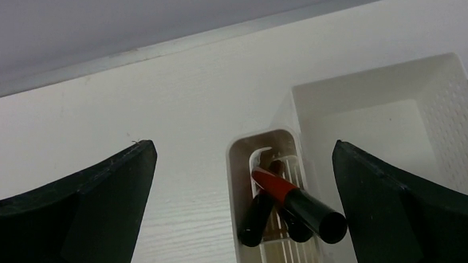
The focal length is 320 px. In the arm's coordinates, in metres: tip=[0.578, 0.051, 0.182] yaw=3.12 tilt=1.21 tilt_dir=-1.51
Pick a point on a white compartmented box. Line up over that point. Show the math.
White compartmented box: at (444, 105)
Going straight down, the gripper lands at: (262, 167)
Offset right in the picture ≈ 0.138 m
Offset up in the picture ≈ 0.052 m
Picture right, in the arm's axes = (cos(yaw), sin(yaw)) = (cos(3.12), sin(3.12)) = (-1.000, 0.022)
Picture up, in the arm's axes = (-sin(yaw), cos(yaw)) = (-0.022, -1.000)
Move = offset right * picture right + offset up * picture up = 0.138 * (-1.000, 0.022) + 0.052 * (-0.022, -1.000) = (-0.139, -0.049) m
Goal = tip + move = (0.578, 0.051) + (-0.139, -0.049) = (0.439, 0.002) m
Length of the move = sqrt((-0.139)^2 + (-0.049)^2) = 0.147 m
Lined up already (within 0.02 m)? 0.147 >= 0.02, so no
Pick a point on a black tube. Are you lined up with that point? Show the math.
Black tube: at (252, 223)
Going straight down, the gripper lands at: (262, 167)
Offset right in the picture ≈ -0.003 m
Offset up in the picture ≈ -0.034 m
Picture right, in the arm's axes = (cos(yaw), sin(yaw)) = (cos(3.12), sin(3.12)) = (-1.000, 0.022)
Picture up, in the arm's axes = (-sin(yaw), cos(yaw)) = (-0.022, -1.000)
Move = offset right * picture right + offset up * picture up = -0.003 * (-1.000, 0.022) + (-0.034) * (-0.022, -1.000) = (0.004, 0.034) m
Goal = tip + move = (0.578, 0.051) + (0.004, 0.034) = (0.582, 0.085) m
Length of the move = sqrt(0.004^2 + 0.034^2) = 0.034 m
Lined up (within 0.02 m)? 0.034 >= 0.02, so no
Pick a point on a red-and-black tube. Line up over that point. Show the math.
Red-and-black tube: at (274, 186)
Going straight down, the gripper lands at: (262, 167)
Offset right in the picture ≈ 0.010 m
Offset up in the picture ≈ -0.014 m
Picture right, in the arm's axes = (cos(yaw), sin(yaw)) = (cos(3.12), sin(3.12)) = (-1.000, 0.022)
Picture up, in the arm's axes = (-sin(yaw), cos(yaw)) = (-0.022, -1.000)
Move = offset right * picture right + offset up * picture up = 0.010 * (-1.000, 0.022) + (-0.014) * (-0.022, -1.000) = (-0.010, 0.014) m
Goal = tip + move = (0.578, 0.051) + (-0.010, 0.014) = (0.568, 0.065) m
Length of the move = sqrt((-0.010)^2 + 0.014^2) = 0.017 m
Lined up already (within 0.02 m)? 0.017 < 0.02, so yes
